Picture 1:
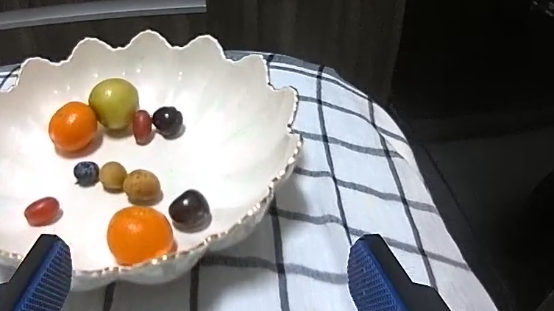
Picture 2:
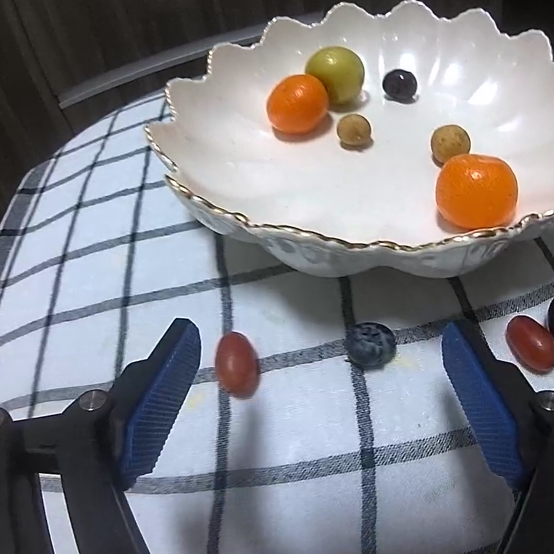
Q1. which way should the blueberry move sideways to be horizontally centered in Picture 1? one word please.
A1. Right

